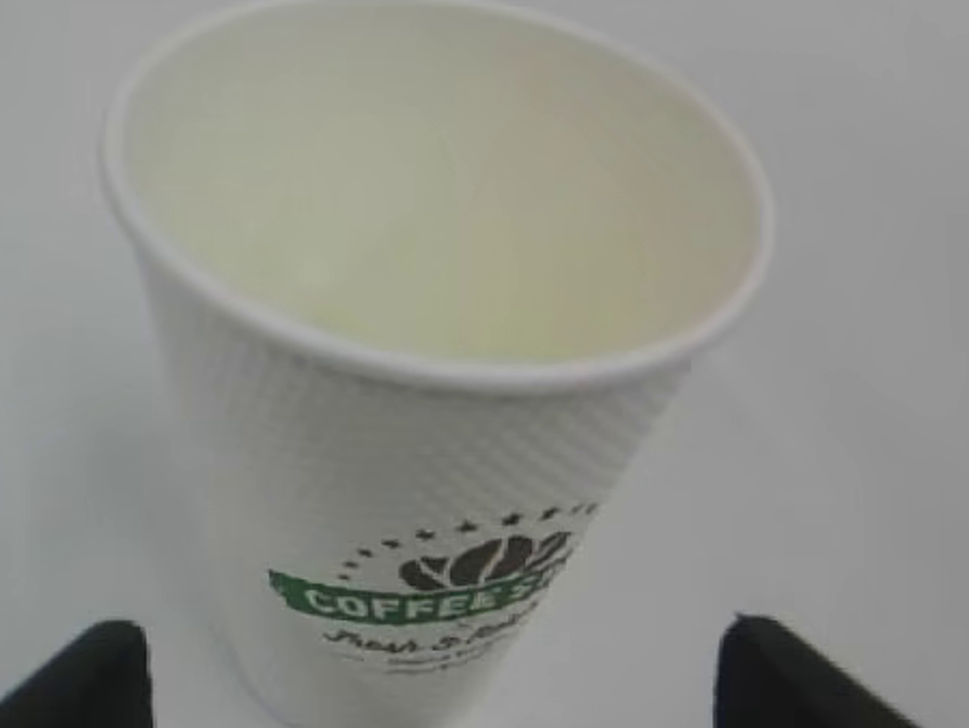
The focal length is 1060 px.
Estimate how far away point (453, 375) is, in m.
0.112
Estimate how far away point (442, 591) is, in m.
0.155
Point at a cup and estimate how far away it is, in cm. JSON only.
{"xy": [446, 238], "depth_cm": 19.5}
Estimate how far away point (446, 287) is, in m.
0.202
